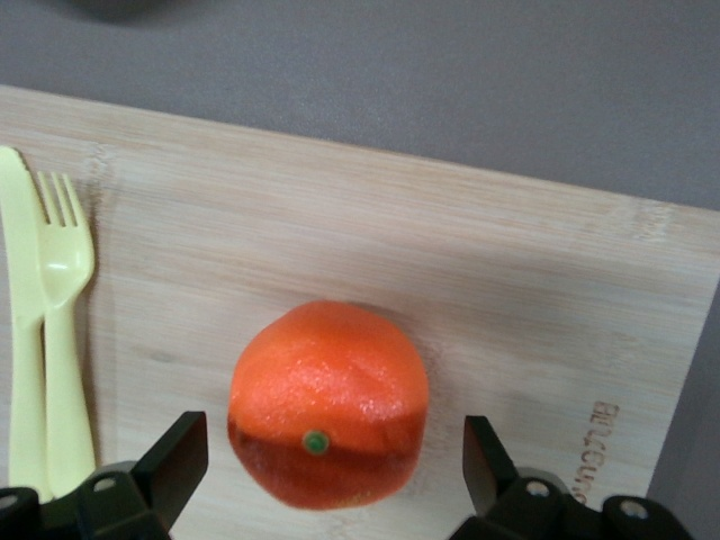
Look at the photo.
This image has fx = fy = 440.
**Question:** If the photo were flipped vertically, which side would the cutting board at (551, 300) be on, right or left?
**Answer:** right

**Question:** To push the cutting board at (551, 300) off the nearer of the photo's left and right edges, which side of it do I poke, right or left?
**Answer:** left

